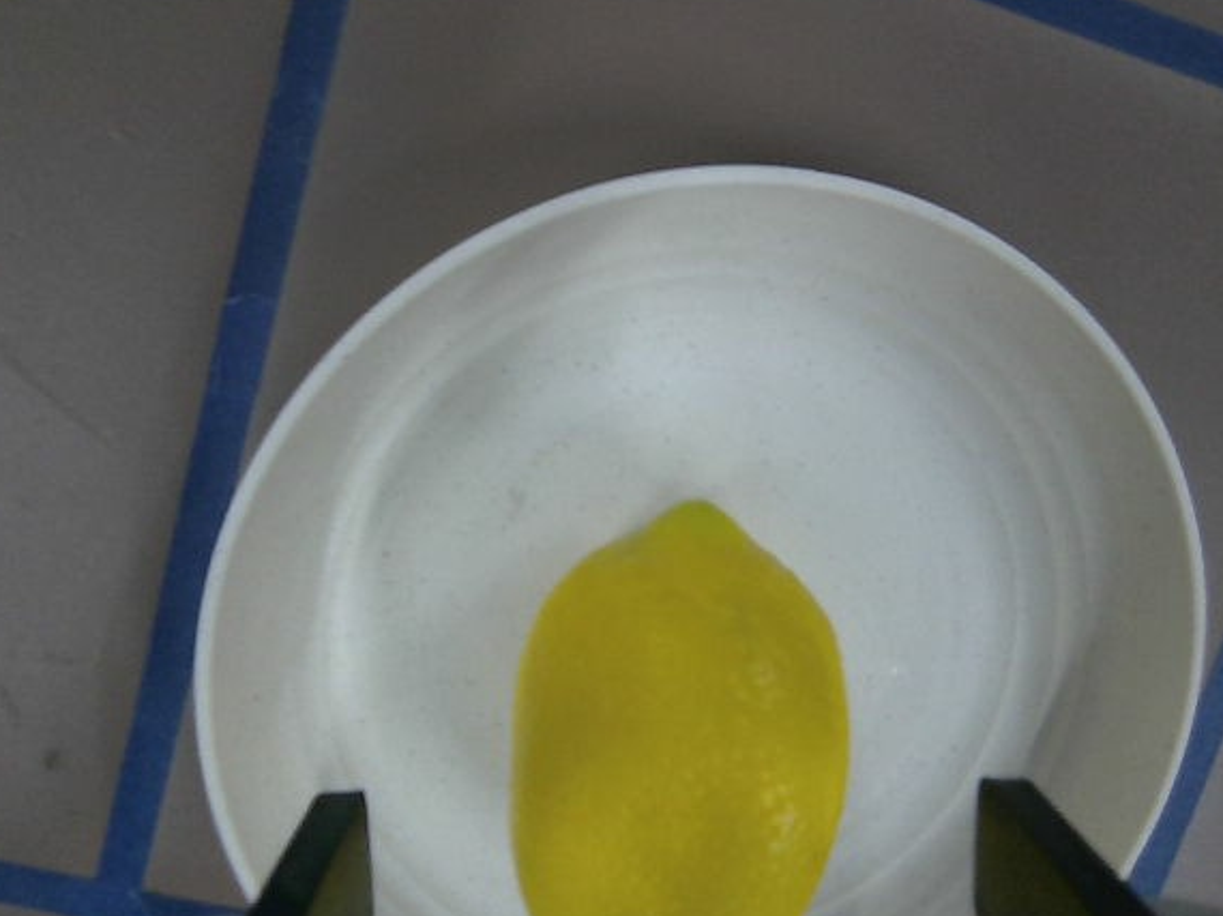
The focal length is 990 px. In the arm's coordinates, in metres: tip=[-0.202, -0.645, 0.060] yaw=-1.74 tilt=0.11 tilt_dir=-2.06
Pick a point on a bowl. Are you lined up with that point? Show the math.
Bowl: at (805, 350)
Where the gripper would land: (668, 814)
Offset right in the image ≈ 0.037 m
Offset up in the image ≈ 0.072 m
Image right, in the arm's axes = (cos(yaw), sin(yaw)) = (cos(-1.74), sin(-1.74)) = (-0.168, -0.986)
Image up, in the arm's axes = (-sin(yaw), cos(yaw)) = (0.986, -0.168)
Move = offset right × image right + offset up × image up = 0.037 × (-0.168, -0.986) + 0.072 × (0.986, -0.168) = (0.065, -0.049) m
Goal = tip + move = (-0.202, -0.645) + (0.065, -0.049) = (-0.137, -0.694) m
Length of the move = √(0.065² + (-0.049)²) = 0.081 m
Lined up (within 0.02 m)? 0.081 ≥ 0.02, so no
